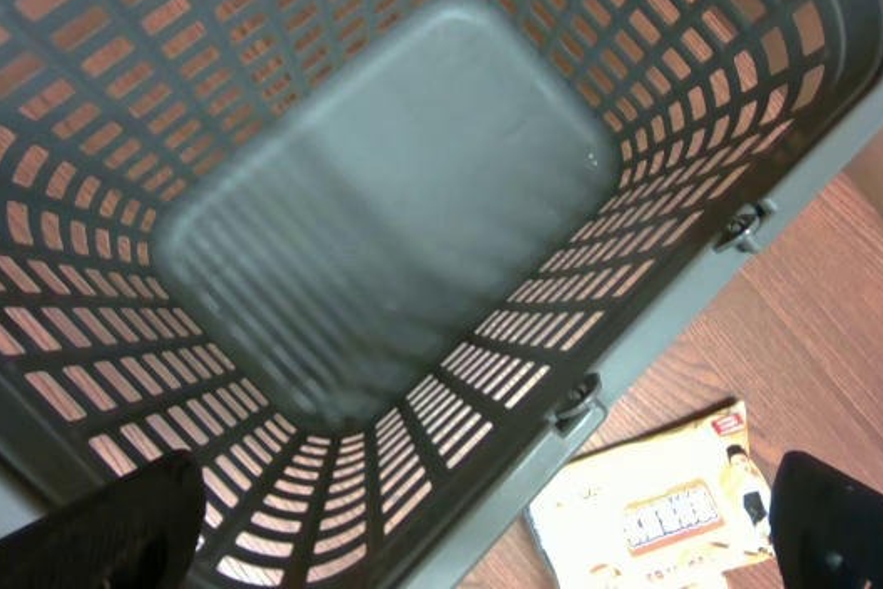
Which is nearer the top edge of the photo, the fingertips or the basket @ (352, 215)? the basket @ (352, 215)
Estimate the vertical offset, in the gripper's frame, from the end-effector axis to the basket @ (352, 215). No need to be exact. down 7 cm
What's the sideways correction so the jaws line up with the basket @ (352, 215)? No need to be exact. left 10 cm
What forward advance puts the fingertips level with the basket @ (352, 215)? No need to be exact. 36 cm
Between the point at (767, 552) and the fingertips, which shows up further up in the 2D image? the fingertips
